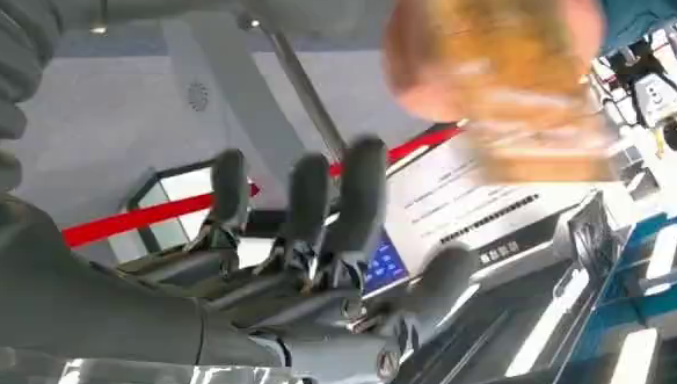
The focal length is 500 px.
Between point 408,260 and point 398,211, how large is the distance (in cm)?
68.4

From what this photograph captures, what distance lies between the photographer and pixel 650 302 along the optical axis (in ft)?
11.611

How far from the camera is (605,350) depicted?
133.05 inches

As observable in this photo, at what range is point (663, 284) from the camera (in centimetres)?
347.3

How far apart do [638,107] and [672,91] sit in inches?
9.22

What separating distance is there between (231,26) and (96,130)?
48.70 inches

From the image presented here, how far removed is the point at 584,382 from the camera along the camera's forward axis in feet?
10.067

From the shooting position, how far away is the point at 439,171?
21.289 feet

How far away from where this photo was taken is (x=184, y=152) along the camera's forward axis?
10.777 feet

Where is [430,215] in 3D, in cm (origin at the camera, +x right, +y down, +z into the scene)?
(122.9, 30.8, 661.8)

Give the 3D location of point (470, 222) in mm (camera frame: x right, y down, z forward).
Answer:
(1707, 390, 6427)

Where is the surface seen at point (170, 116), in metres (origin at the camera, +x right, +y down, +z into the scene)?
(-0.911, -0.412, 2.774)

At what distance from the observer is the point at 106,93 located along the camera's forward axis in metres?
2.278

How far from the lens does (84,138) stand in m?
2.507

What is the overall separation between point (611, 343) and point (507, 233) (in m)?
2.853

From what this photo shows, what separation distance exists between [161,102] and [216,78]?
122.9 centimetres

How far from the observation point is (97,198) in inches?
127.54
